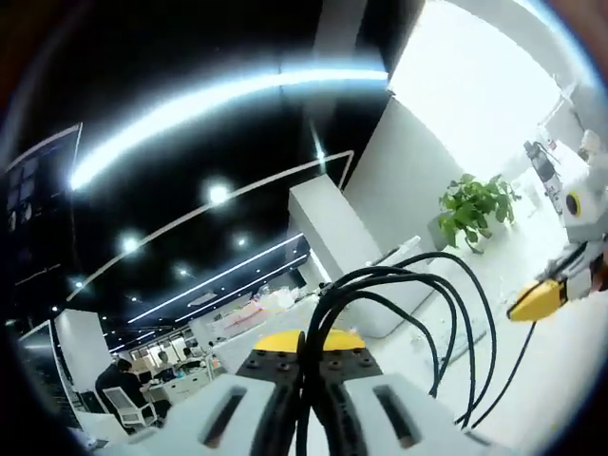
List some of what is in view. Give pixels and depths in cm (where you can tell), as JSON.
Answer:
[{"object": "potted plant", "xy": [470, 202], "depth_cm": 65.0}, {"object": "black data cable", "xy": [454, 313]}]

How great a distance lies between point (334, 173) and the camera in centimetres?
392.8

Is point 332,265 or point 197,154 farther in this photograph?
point 332,265

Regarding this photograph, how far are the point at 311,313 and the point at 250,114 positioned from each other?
7.045 feet

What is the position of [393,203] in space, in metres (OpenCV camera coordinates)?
(1.483, -0.493, 3.358)

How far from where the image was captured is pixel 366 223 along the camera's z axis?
14.580 ft

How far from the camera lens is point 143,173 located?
165.8 cm

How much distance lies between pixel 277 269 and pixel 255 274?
71.1 centimetres

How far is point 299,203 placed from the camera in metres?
3.132

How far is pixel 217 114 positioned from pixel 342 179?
120.15 inches

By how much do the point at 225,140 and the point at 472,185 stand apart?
2385 mm

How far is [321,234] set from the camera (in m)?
2.962

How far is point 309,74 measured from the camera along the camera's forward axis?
141.9 centimetres

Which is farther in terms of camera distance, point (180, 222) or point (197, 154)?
point (180, 222)

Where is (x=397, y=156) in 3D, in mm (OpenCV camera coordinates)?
(1360, -1179, 2786)

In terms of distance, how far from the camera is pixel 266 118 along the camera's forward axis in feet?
6.775

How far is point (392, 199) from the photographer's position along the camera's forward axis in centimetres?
333.8

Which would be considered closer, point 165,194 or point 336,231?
point 165,194
